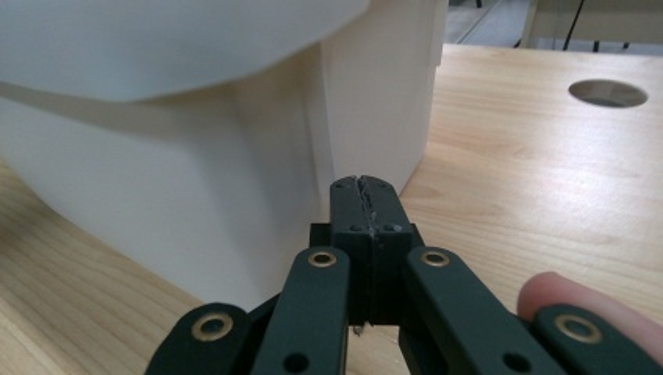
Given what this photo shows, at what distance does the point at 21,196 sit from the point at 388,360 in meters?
0.286

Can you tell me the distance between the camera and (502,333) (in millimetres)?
53

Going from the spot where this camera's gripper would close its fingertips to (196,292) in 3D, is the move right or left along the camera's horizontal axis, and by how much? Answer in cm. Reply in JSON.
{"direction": "left", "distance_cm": 7.2}

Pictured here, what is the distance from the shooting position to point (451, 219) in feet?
0.596

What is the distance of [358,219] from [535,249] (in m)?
0.122

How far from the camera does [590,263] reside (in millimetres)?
152

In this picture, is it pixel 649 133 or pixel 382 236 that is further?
pixel 649 133

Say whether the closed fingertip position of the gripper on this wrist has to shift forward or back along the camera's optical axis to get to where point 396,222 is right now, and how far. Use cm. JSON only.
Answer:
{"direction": "back", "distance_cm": 3.1}

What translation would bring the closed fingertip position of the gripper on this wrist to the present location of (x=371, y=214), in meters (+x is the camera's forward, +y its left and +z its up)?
(-0.026, -0.002, 0.001)

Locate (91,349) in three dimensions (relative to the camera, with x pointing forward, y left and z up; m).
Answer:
(0.149, 0.106, -0.071)

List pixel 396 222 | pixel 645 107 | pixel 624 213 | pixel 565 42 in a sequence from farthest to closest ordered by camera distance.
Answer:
pixel 565 42 → pixel 645 107 → pixel 624 213 → pixel 396 222

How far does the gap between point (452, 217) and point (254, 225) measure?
0.125 meters

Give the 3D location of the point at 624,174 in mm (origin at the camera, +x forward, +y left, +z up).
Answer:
(192, -168, 8)

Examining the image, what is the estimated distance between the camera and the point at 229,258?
0.102 m

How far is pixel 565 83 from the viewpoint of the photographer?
280mm

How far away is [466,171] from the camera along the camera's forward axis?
0.690 feet

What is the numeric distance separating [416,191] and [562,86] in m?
0.181

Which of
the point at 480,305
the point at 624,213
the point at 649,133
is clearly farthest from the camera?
the point at 649,133

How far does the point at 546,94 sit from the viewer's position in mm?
271

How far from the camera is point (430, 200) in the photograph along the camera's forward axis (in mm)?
194

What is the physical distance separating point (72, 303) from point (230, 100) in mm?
165

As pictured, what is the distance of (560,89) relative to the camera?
0.274 meters

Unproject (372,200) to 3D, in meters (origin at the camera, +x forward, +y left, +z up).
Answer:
(0.092, -0.012, -0.003)

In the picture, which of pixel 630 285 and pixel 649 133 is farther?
pixel 649 133

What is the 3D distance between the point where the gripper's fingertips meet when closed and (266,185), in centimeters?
3.6

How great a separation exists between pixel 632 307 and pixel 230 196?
161 mm

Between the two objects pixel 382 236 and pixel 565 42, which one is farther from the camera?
pixel 565 42
